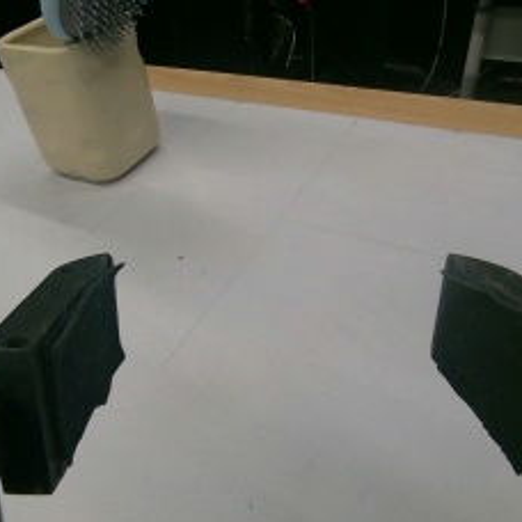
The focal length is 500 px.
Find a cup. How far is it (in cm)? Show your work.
Position in the image: (83, 106)
Opposite edges: (65, 43), (124, 172)
Size in the image = √((124 - 65)² + (172 - 43)²) = 142 px
Physical size ≈ 10.2 cm
Depth = focal length · physical size / size in the image = 500 · 10.2 / 142 = 35.9 cm
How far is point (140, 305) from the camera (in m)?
0.29
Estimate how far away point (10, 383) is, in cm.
6.9
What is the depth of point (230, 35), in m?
1.80
